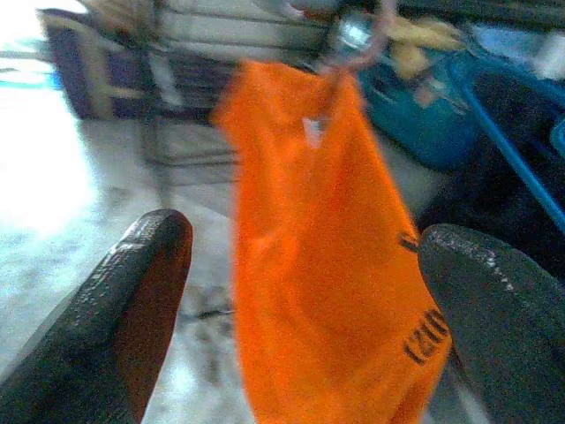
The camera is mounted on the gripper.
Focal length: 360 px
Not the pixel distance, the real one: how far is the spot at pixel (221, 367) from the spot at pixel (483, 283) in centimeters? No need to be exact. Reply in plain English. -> From the spot at pixel (221, 367) to the spot at pixel (483, 283) it is 75 cm.
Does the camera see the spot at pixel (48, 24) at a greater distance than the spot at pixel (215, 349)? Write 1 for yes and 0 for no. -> 1
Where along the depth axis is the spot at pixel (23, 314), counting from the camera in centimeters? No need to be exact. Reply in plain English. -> Measured from the camera, the spot at pixel (23, 314) is 76 cm away.
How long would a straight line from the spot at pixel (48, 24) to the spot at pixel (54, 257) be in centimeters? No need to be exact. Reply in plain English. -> The vector from the spot at pixel (48, 24) to the spot at pixel (54, 257) has a length of 93 cm.
